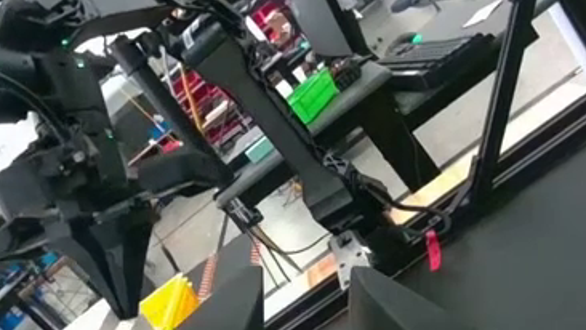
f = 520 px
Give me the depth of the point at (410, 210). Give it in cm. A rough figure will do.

72 cm from the camera.

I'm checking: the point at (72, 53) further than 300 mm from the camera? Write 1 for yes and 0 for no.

1

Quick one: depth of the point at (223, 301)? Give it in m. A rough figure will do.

The camera is 0.08 m from the point at (223, 301).

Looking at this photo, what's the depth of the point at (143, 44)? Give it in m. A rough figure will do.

1.09 m from the camera.

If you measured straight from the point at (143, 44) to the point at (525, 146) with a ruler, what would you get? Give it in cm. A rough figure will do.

approx 77 cm

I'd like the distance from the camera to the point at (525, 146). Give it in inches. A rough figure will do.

Roughly 28 in.

